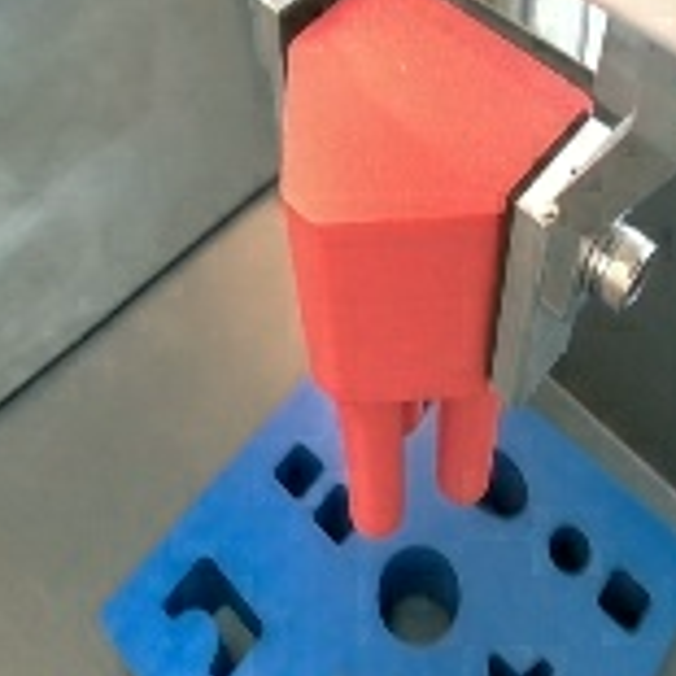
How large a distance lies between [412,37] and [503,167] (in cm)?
3.2

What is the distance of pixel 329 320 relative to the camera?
0.122 metres

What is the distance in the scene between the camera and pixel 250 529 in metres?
0.375

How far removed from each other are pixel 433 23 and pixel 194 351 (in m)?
0.400

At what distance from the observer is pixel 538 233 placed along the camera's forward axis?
0.104 meters

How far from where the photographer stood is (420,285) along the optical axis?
0.117 meters

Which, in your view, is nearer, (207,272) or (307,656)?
(307,656)

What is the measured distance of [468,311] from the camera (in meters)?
0.121

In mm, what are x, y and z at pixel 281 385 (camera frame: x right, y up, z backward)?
(-39, -26, -485)

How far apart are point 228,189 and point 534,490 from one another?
0.330 m

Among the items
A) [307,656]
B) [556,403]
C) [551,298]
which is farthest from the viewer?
[556,403]

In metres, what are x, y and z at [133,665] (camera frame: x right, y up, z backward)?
(-0.104, -0.125, -0.343)

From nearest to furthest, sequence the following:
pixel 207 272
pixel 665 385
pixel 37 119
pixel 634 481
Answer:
pixel 665 385 → pixel 634 481 → pixel 37 119 → pixel 207 272

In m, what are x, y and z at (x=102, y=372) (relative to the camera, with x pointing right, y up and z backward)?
(-0.171, -0.020, -0.507)

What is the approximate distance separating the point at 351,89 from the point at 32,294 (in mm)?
439

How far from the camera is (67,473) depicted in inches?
18.33

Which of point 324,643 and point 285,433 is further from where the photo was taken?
point 285,433

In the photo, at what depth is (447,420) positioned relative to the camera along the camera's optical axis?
163mm

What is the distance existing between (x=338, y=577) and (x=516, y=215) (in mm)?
273

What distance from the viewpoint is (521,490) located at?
38.0 centimetres

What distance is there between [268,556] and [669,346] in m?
0.244

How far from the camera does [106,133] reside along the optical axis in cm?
52.1

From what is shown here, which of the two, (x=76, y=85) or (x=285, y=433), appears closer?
(x=285, y=433)
